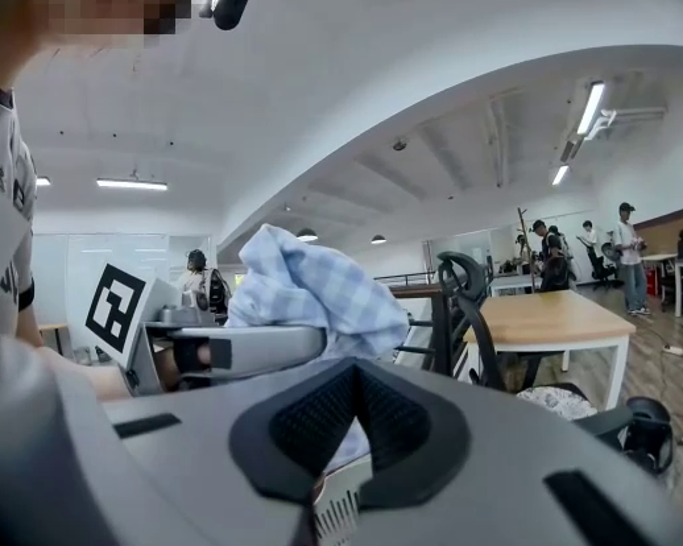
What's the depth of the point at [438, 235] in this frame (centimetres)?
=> 535.9cm.
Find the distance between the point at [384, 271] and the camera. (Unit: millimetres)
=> 6080mm.
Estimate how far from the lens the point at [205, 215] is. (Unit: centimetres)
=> 389.4cm.
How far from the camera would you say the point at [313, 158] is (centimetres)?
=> 167.1cm.
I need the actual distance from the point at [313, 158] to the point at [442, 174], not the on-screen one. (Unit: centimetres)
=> 401.7cm.
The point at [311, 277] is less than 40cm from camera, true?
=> Yes.
